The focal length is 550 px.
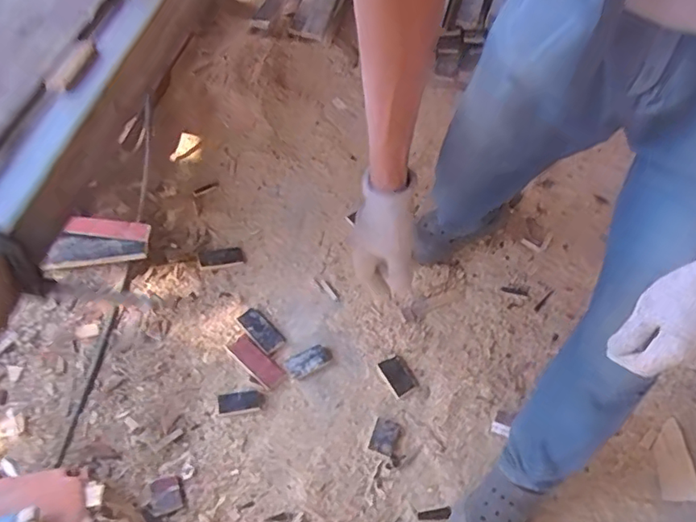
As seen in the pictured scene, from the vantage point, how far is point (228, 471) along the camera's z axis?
1032mm

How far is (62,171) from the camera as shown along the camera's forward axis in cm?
44.7

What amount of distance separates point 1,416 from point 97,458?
204mm

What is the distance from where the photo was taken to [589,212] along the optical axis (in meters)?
1.358

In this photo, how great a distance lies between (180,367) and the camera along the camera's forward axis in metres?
1.135

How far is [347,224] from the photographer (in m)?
1.403

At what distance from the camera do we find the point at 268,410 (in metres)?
1.107

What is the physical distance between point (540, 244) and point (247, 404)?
0.784 meters

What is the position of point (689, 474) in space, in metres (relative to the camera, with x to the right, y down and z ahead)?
(0.646, 0.403, 1.033)

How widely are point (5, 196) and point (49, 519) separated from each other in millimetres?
716

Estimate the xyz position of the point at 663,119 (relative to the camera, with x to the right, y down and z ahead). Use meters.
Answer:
(0.317, -0.142, 0.549)

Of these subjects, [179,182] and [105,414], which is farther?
[179,182]

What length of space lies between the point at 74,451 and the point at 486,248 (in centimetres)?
98.2

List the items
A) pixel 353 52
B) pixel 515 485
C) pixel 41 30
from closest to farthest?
pixel 41 30 < pixel 515 485 < pixel 353 52

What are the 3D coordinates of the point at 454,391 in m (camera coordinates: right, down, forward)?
(0.224, 0.275, 1.145)

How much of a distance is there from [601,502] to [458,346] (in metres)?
0.394

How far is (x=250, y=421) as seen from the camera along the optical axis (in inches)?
42.93

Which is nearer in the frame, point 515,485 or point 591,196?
point 515,485

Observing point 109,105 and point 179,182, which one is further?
point 179,182

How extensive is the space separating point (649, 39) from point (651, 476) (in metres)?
0.853

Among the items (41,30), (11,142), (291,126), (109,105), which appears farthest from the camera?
(291,126)

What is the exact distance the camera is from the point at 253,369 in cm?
115.9

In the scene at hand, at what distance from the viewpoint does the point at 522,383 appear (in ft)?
3.761
